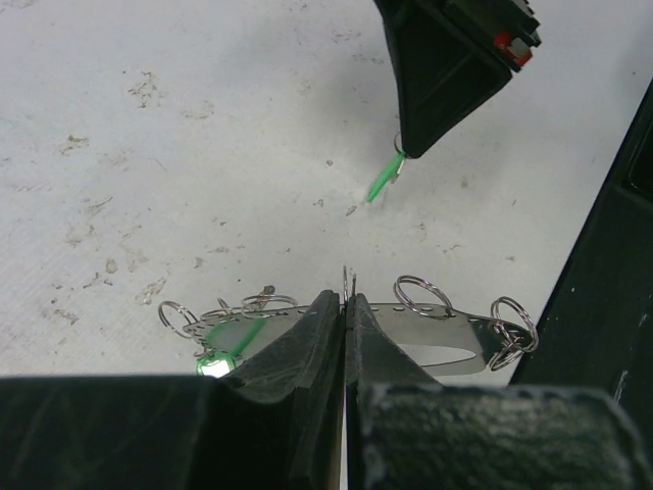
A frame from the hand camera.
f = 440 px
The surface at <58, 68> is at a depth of 366mm.
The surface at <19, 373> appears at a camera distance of 267mm.
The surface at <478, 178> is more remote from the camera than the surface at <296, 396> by 288mm.
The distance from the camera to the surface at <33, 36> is 379mm.
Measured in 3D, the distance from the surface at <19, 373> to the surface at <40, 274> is 62mm.
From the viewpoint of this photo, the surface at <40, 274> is 293mm away.
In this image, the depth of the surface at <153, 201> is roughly 322mm.
